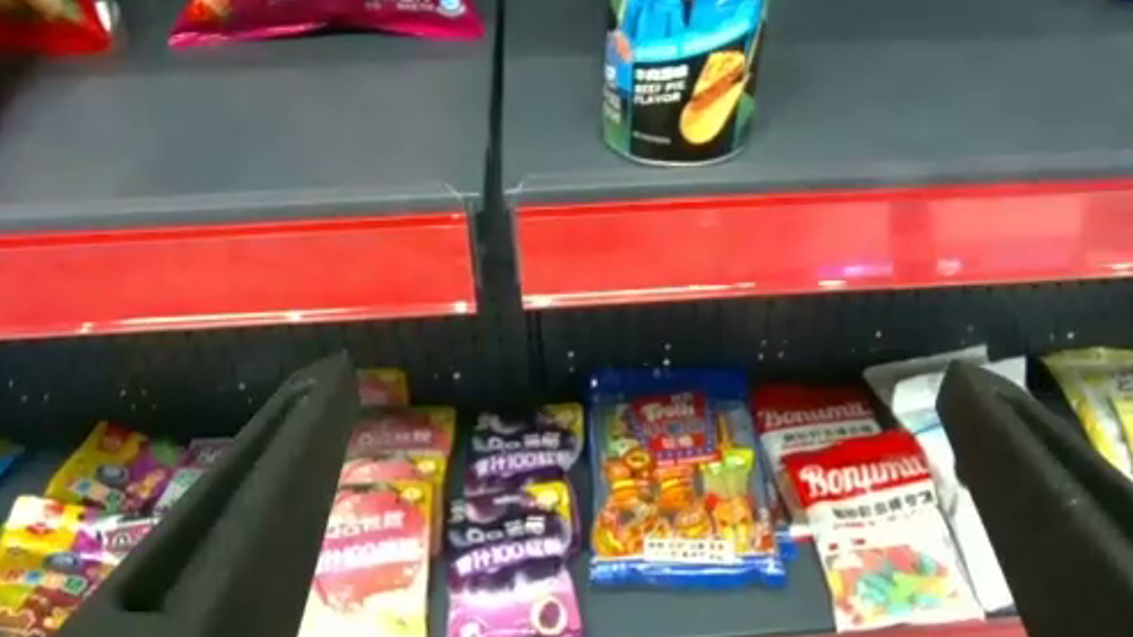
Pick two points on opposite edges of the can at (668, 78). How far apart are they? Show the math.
Actual size: about 5.8 cm
Opposite edges: (605, 78), (754, 78)
Size in the image = 754 - 605 = 149 px
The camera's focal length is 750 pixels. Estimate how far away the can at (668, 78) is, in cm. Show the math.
Distance = focal length * actual size / size in the image = 750 * 5.8 / 149 = 29.2 cm
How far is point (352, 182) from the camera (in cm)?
29.6
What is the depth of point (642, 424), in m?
0.702
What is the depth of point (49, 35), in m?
0.400
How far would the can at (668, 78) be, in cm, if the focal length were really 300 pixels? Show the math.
Distance = focal length * actual size / size in the image = 300 * 5.8 / 149 = 11.7 cm
